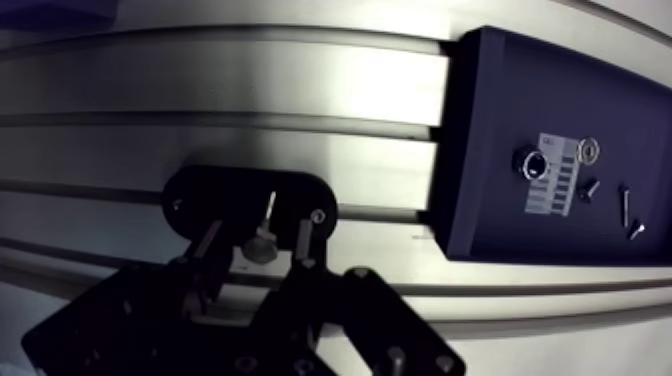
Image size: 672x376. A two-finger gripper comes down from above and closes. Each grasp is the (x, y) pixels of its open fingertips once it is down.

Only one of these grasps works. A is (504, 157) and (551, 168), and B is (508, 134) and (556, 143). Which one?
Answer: A

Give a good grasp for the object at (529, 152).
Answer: [[517, 194], [537, 128]]

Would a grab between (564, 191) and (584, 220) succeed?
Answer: No

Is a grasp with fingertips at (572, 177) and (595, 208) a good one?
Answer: Yes

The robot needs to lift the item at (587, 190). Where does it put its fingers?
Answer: [[575, 175], [597, 201]]

